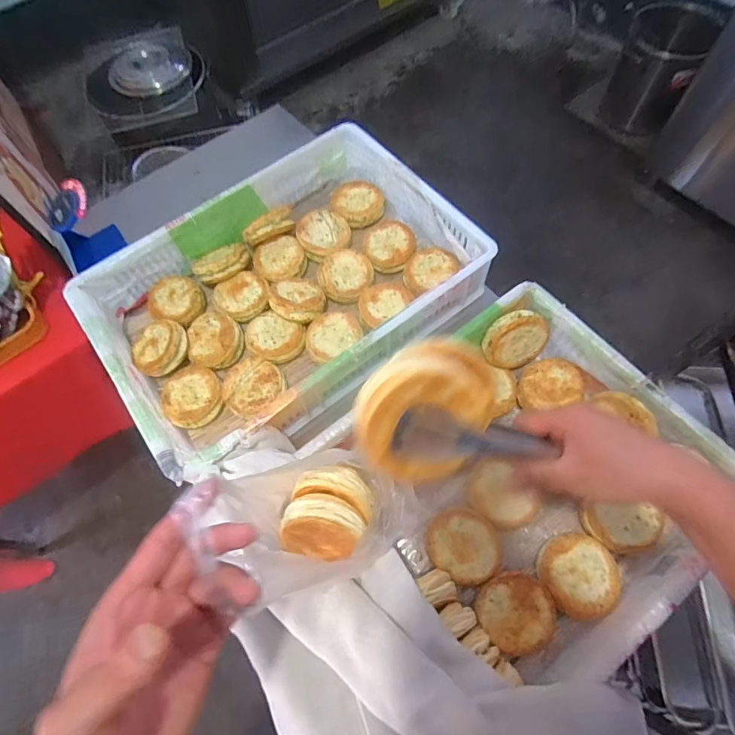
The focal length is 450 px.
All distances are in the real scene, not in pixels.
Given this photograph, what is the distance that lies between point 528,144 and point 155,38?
1.586m

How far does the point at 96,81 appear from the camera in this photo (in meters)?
1.680

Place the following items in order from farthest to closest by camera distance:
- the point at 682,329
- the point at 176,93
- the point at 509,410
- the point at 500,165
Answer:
the point at 500,165 → the point at 176,93 → the point at 682,329 → the point at 509,410

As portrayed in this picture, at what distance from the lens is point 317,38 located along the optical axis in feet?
7.272

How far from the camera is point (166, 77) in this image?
1735 millimetres

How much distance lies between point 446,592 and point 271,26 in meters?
2.416

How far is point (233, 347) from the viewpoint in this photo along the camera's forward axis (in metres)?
0.766

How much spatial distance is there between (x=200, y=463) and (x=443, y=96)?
227.7 centimetres

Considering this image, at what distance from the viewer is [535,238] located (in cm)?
205.4

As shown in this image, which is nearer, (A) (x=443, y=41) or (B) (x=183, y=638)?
(B) (x=183, y=638)

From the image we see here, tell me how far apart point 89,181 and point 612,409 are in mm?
2421

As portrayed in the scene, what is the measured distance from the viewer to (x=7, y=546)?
1.355m

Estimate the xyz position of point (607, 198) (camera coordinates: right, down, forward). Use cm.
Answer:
(98.0, -69.1, 185.6)

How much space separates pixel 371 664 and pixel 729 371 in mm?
672

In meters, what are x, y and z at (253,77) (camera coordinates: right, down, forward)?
(-0.539, -1.372, 2.147)

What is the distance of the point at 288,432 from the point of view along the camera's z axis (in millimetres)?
717

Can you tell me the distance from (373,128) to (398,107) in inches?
6.95

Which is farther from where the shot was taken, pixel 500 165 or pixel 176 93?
pixel 500 165

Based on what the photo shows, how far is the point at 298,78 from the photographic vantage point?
2387 mm

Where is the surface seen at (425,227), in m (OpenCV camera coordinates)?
(0.105, -0.256, 0.830)

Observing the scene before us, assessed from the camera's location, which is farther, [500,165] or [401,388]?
[500,165]

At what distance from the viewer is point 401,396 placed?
314 mm

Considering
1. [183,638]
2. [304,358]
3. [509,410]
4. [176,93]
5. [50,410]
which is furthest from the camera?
[176,93]
